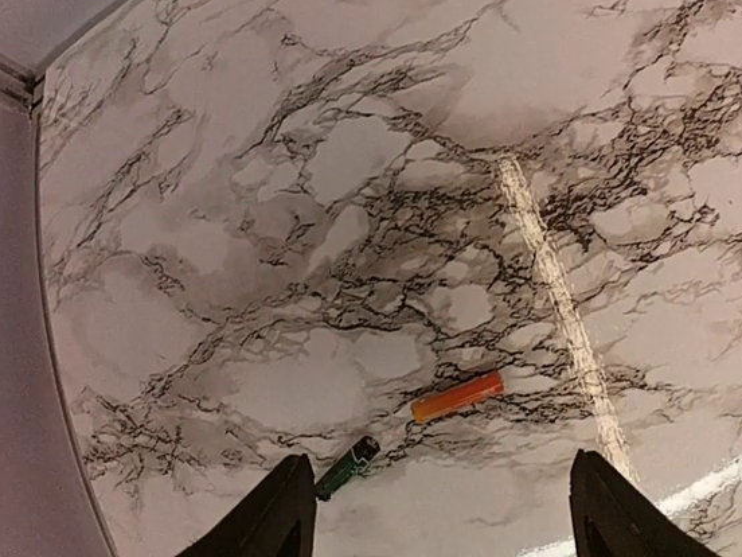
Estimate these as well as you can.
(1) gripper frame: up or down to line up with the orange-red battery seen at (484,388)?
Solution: Down.
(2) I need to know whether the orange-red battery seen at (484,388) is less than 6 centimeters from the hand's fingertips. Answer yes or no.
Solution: No.
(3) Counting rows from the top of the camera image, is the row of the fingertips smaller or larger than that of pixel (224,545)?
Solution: Smaller.
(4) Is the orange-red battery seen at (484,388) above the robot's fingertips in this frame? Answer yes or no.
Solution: Yes.
